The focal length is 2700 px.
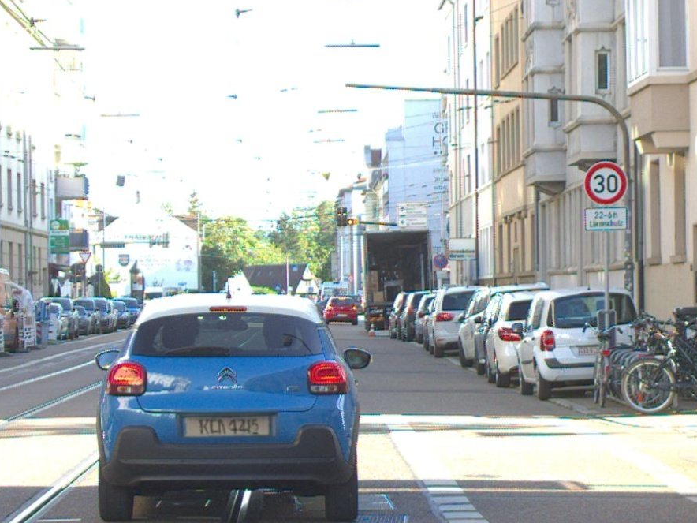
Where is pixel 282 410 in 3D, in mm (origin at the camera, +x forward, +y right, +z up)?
(16620, -404, -913)

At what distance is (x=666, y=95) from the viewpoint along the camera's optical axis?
169ft

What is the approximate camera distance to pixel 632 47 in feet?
203

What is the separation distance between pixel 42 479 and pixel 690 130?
30023mm

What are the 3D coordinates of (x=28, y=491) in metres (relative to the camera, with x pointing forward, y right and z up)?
(20.82, -2.47, -1.76)

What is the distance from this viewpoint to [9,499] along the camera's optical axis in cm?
1993

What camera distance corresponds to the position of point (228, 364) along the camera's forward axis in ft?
54.7

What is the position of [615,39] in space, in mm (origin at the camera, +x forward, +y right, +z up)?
(61727, 6078, 5034)

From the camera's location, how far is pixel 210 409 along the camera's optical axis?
1661 centimetres

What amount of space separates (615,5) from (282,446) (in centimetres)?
4616

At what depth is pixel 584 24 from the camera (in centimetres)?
7342

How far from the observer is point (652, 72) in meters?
53.0

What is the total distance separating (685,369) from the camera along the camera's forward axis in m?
32.1

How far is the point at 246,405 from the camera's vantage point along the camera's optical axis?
16641mm
